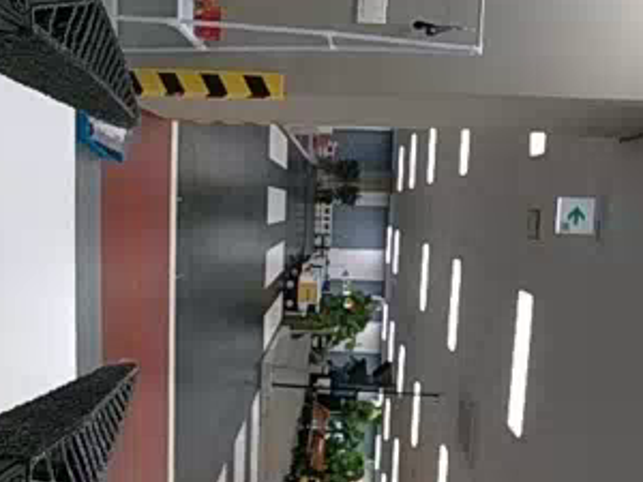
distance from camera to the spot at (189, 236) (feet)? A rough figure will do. ~11 feet
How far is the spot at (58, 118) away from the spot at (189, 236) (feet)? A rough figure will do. ~10 feet
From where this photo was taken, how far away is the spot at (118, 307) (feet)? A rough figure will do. ~8 feet
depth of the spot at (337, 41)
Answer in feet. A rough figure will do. ~6 feet
